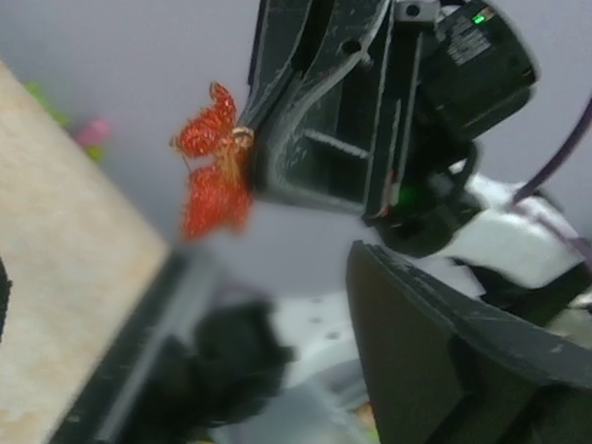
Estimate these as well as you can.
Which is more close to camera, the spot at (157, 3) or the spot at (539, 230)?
The spot at (539, 230).
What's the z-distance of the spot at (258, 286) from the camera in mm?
Approx. 896mm.
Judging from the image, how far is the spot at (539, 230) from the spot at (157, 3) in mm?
Approx. 515mm.
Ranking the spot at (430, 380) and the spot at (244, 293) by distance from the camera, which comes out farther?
The spot at (244, 293).
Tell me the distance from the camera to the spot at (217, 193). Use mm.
Approx. 186mm.
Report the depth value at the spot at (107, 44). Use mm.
Approx. 775mm.
